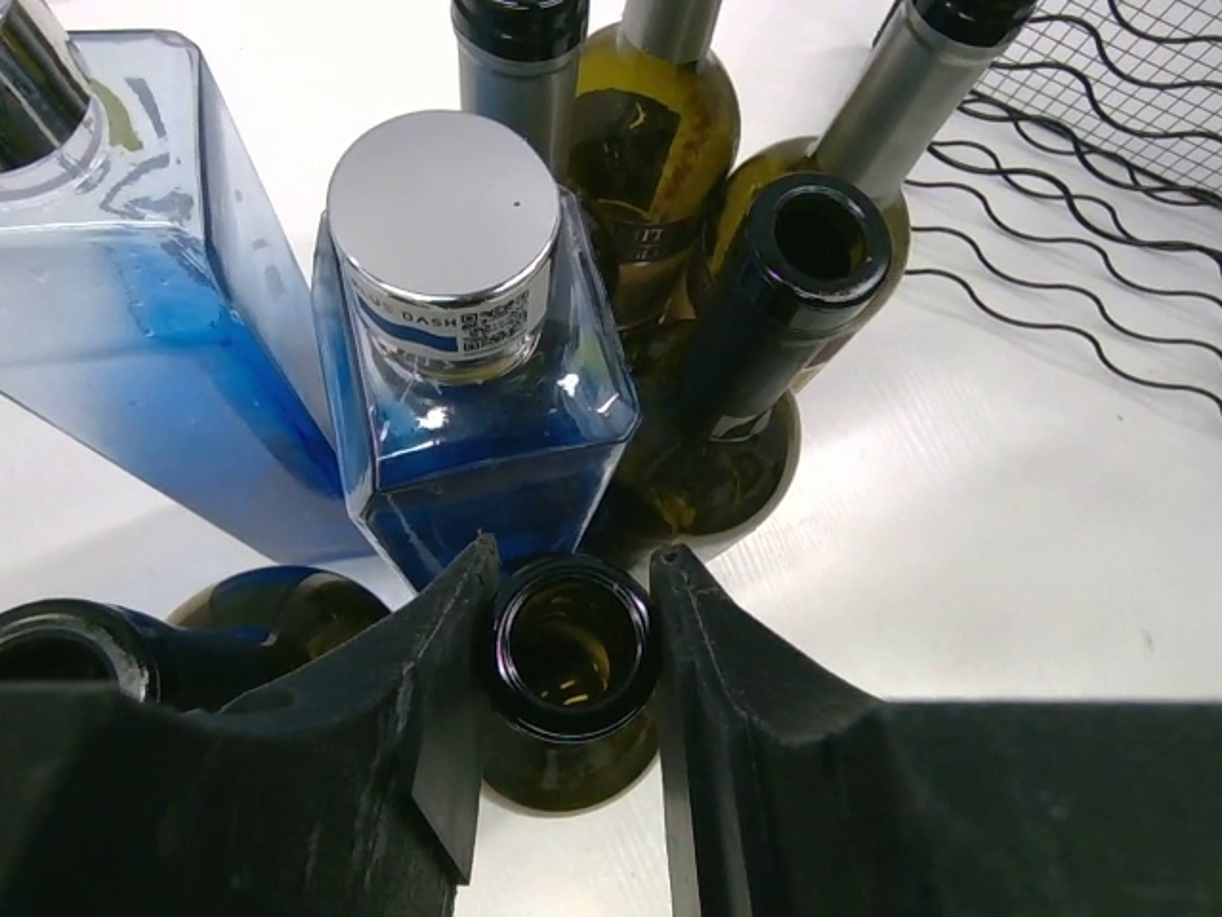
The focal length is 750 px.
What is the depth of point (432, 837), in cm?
8.7
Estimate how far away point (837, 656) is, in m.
0.415
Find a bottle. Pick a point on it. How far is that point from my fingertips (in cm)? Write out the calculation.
Where the fingertips would meet: pixel (583, 562), depth ≈ 14.9 cm
Bottle: pixel (485, 409), depth ≈ 13.0 cm
Ahead = object depth - fingertip depth = 13.0 - 14.9 = -1.9 cm
Right of the fingertips ≈ -1.6 cm
Down from the fingertips ≈ -2.9 cm
Straight-line distance = √(ahead² + right² + down²) = √((-1.9)² + (-1.6)² + (-2.9)²) = 3.8 cm
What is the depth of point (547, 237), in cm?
10.8
